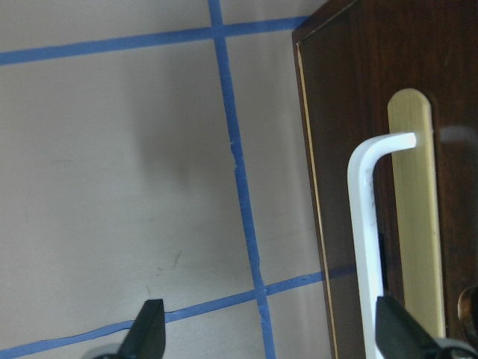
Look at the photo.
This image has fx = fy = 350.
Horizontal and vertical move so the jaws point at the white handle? right: 47 mm, then up: 67 mm
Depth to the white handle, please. 168 mm
